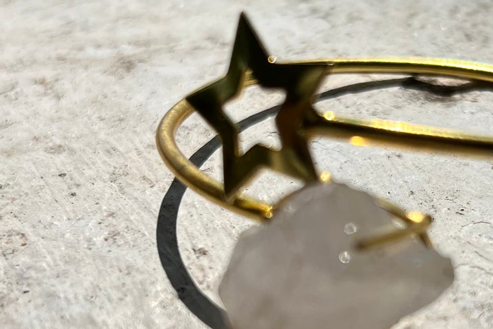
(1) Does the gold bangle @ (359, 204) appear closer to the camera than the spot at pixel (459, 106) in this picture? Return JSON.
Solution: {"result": true}
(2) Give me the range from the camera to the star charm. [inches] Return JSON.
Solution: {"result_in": 7.6}
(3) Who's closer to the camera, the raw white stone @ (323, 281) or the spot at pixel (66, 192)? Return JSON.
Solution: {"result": "raw white stone @ (323, 281)"}
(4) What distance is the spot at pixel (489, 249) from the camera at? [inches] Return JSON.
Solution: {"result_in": 8.0}
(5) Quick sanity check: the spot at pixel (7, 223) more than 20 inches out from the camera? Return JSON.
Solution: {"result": false}
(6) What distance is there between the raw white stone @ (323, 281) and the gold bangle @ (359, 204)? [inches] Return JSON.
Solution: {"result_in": 0.4}
